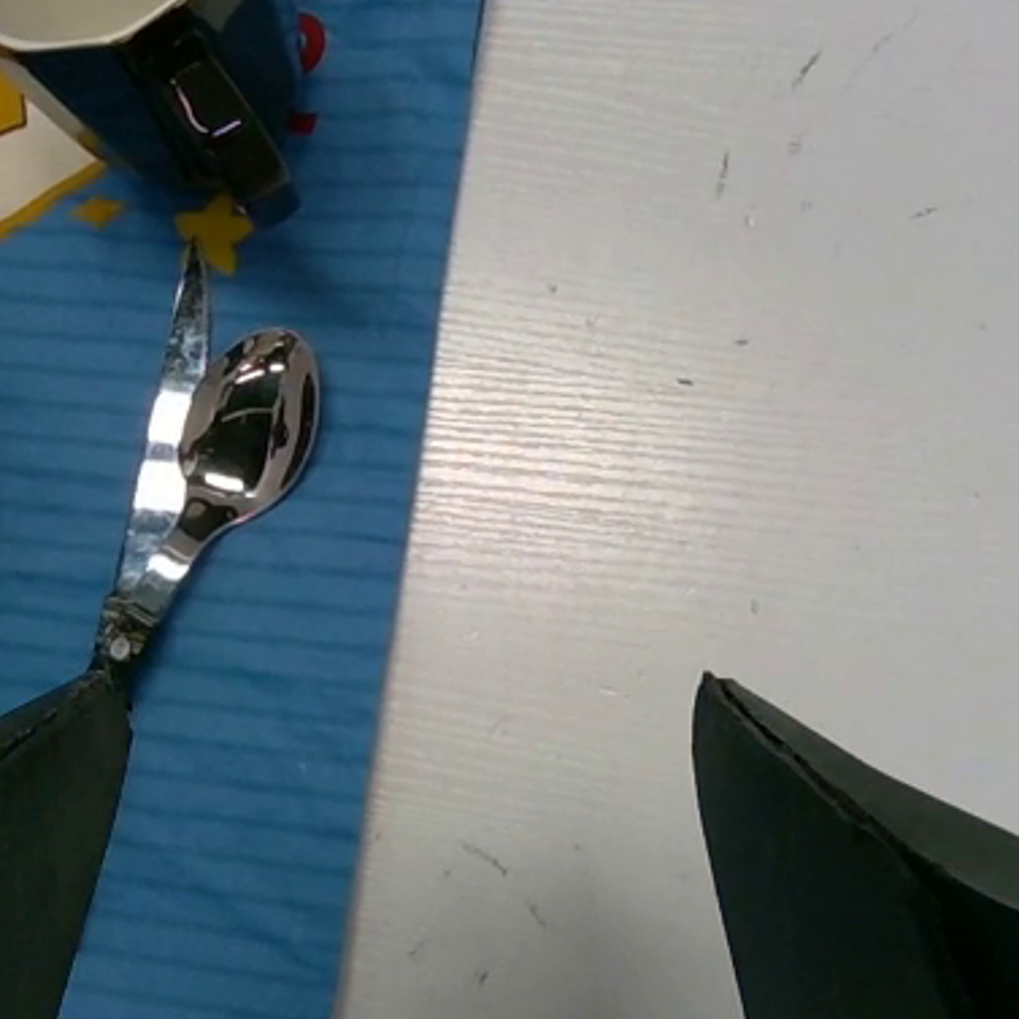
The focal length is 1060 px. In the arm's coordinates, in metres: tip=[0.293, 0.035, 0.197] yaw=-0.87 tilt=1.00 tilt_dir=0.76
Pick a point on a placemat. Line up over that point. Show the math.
Placemat: at (214, 939)
Going straight down, the gripper lands at: (488, 698)
Error right in the image ≈ -0.084 m
Error up in the image ≈ -0.075 m
Image right, in the arm's axes = (cos(yaw), sin(yaw)) = (cos(-0.87), sin(-0.87)) = (0.645, -0.764)
Image up, in the arm's axes = (-sin(yaw), cos(yaw)) = (0.764, 0.645)
Move = error right · image right + error up · image up = -0.084 · (0.645, -0.764) + (-0.075) · (0.764, 0.645) = (-0.111, 0.016) m
Target = tip + move = (0.293, 0.035) + (-0.111, 0.016) = (0.182, 0.051) m
Length of the move = √((-0.111)² + 0.016²) = 0.112 m
Already lined up (within 0.02 m)? 0.112 ≥ 0.02, so no
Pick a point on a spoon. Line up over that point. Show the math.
Spoon: at (225, 458)
Going straight down, the gripper lands at: (488, 698)
Error right in the image ≈ -0.080 m
Error up in the image ≈ 0.073 m
Image right, in the arm's axes = (cos(yaw), sin(yaw)) = (cos(-0.87), sin(-0.87)) = (0.645, -0.764)
Image up, in the arm's axes = (-sin(yaw), cos(yaw)) = (0.764, 0.645)
Move = error right · image right + error up · image up = -0.080 · (0.645, -0.764) + 0.073 · (0.764, 0.645) = (0.004, 0.108) m
Target = tip + move = (0.293, 0.035) + (0.004, 0.108) = (0.297, 0.143) m
Length of the move = √(0.004² + 0.108²) = 0.108 m
Already lined up (within 0.02 m)? 0.108 ≥ 0.02, so no
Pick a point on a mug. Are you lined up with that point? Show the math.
Mug: at (141, 28)
Going straight down, the gripper lands at: (488, 698)
Error right in the image ≈ -0.073 m
Error up in the image ≈ 0.152 m
Image right, in the arm's axes = (cos(yaw), sin(yaw)) = (cos(-0.87), sin(-0.87)) = (0.645, -0.764)
Image up, in the arm's axes = (-sin(yaw), cos(yaw)) = (0.764, 0.645)
Move = error right · image right + error up · image up = -0.073 · (0.645, -0.764) + 0.152 · (0.764, 0.645) = (0.069, 0.154) m
Target = tip + move = (0.293, 0.035) + (0.069, 0.154) = (0.362, 0.189) m
Length of the move = √(0.069² + 0.154²) = 0.169 m
Lined up (within 0.02 m)? 0.169 ≥ 0.02, so no
